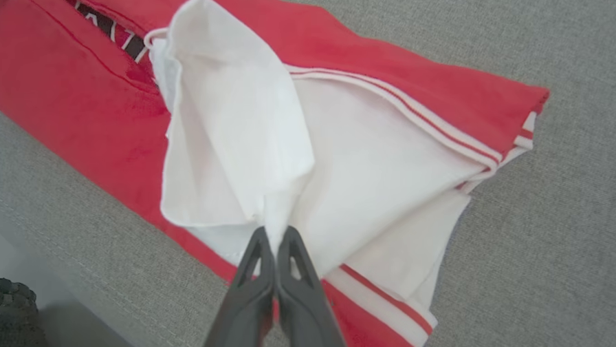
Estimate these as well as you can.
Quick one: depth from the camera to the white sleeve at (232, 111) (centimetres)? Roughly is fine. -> I'd say 14 centimetres.
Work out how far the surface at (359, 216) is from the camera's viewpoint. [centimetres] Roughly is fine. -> Close to 13 centimetres.
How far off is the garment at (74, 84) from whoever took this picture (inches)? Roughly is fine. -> It's roughly 8 inches from the lens.
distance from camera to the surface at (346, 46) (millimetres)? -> It's about 163 millimetres away.
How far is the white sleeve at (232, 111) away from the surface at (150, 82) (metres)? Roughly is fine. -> About 0.08 metres.
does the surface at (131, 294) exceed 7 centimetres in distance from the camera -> Yes
